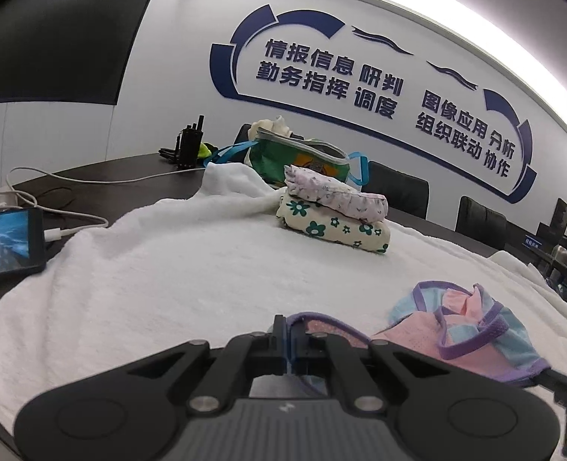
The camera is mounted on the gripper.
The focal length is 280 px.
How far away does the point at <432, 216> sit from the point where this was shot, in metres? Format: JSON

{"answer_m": 2.711}

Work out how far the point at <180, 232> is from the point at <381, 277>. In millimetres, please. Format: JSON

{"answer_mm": 272}

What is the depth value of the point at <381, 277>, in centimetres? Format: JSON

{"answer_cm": 36.4}

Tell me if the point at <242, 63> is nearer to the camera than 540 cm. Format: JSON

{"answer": true}

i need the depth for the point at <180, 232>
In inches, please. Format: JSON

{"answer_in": 13.1}

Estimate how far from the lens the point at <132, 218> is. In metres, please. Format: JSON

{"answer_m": 0.285}

